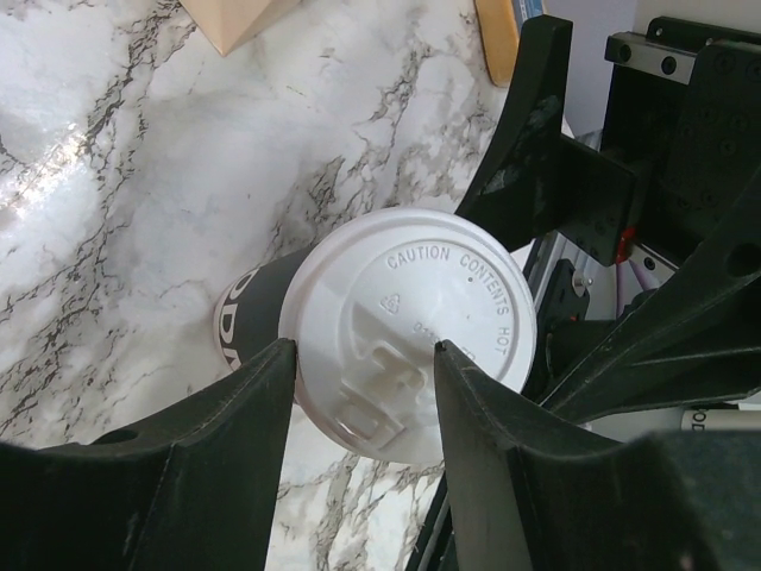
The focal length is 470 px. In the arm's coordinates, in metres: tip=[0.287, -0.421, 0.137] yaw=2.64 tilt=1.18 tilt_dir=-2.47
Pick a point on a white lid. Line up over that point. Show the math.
White lid: at (402, 280)
Spot straight below the gripper: (363, 349)
Offset right in the picture ≈ 0.005 m
Offset up in the picture ≈ 0.021 m
Picture right, in the arm's axes = (cos(yaw), sin(yaw)) = (cos(2.64), sin(2.64)) = (-0.877, 0.481)
Picture up, in the arm's axes = (-sin(yaw), cos(yaw)) = (-0.481, -0.877)
Move = offset right · picture right + offset up · picture up = 0.005 · (-0.877, 0.481) + 0.021 · (-0.481, -0.877) = (-0.014, -0.016) m
Target = tip + move = (0.287, -0.421) + (-0.014, -0.016) = (0.273, -0.437) m
Distance to move = √((-0.014)² + (-0.016)²) = 0.021 m
Lined up before the move (within 0.02 m)? 0.021 ≥ 0.02, so no
